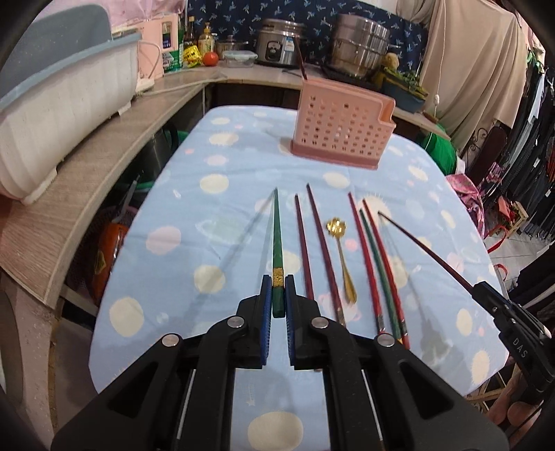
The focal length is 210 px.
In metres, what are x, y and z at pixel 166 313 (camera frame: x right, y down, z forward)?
(-0.118, 0.093, 0.189)

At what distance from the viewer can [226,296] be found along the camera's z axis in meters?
0.212

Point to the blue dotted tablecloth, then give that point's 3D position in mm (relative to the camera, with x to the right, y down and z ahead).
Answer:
[416, 194], at (284, -63, 368)

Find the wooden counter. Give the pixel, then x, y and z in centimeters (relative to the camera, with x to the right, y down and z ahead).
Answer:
[103, 155], at (-27.1, -10.7, 23.5)

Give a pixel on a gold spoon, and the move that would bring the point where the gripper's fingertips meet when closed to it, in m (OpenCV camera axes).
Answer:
(348,287), offset (0.082, 0.038, 0.101)

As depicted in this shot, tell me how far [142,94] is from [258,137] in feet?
1.122

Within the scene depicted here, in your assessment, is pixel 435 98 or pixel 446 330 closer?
pixel 446 330

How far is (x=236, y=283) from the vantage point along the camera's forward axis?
223 millimetres

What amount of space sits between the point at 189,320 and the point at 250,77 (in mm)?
778

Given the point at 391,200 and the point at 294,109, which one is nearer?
the point at 391,200

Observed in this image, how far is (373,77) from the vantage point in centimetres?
78.2

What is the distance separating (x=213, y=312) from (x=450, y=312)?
1.056ft

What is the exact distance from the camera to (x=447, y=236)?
309 millimetres

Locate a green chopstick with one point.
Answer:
(276, 239)

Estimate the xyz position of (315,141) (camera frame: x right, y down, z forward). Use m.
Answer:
(0.069, -0.154, 0.369)

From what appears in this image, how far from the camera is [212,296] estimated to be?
210mm

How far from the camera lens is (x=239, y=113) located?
1.623 ft

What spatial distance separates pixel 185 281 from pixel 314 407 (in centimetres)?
19.0

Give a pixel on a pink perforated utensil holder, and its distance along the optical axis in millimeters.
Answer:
(341,123), 329 millimeters

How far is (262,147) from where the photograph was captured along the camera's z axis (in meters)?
0.394

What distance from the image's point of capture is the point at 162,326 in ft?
0.586

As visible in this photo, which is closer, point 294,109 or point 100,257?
point 100,257
